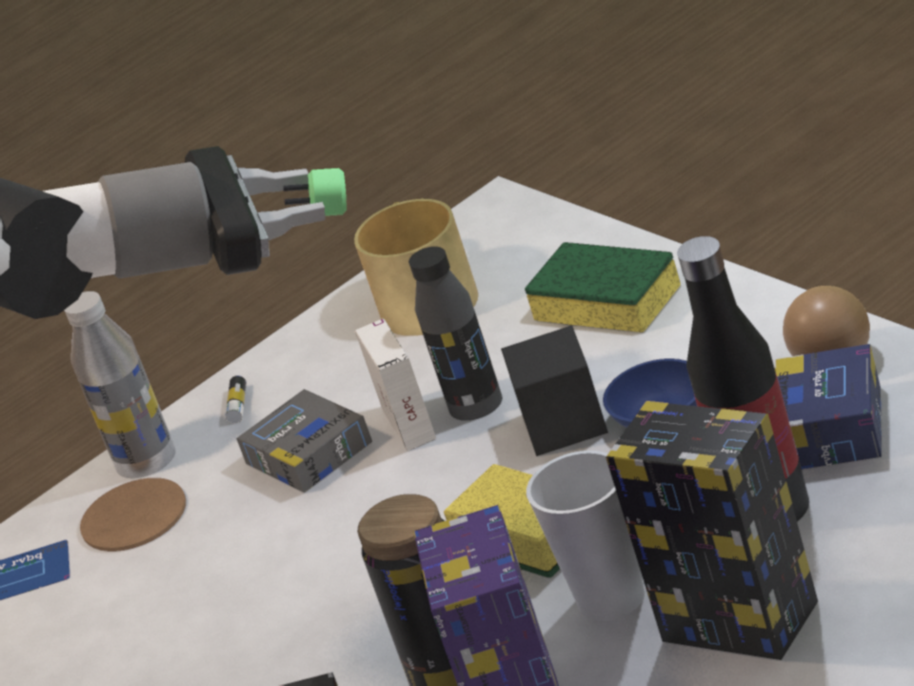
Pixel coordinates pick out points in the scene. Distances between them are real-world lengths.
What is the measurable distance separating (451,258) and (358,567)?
1.093 feet

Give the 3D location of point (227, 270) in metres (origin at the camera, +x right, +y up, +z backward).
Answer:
(-0.159, 0.050, -2.142)

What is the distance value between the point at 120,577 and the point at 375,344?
0.885 feet

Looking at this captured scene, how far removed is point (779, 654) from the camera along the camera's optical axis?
2.120 metres

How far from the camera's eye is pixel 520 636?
202.8cm

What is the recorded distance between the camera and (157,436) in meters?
2.516

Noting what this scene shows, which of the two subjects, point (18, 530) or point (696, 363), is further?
point (18, 530)

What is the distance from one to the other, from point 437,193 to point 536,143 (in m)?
0.153

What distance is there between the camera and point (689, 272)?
2.140 m

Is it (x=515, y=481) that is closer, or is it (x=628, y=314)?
(x=515, y=481)

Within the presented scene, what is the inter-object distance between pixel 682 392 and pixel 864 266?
51.49 inches

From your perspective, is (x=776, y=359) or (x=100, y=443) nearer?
(x=776, y=359)

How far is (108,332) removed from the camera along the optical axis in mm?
2466

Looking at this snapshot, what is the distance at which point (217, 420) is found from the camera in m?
2.564

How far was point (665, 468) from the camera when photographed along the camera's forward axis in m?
2.063

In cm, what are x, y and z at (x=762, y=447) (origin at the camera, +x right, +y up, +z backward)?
(20.4, -7.0, -207.2)

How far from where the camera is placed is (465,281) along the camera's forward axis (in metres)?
2.585
